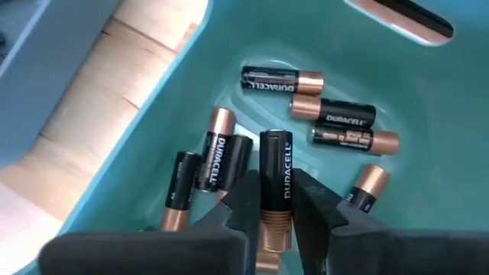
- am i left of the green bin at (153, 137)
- No
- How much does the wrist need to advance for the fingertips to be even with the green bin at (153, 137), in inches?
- I'd say 0.8 in.
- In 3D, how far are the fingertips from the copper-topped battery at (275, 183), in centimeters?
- Close to 1.4 cm.
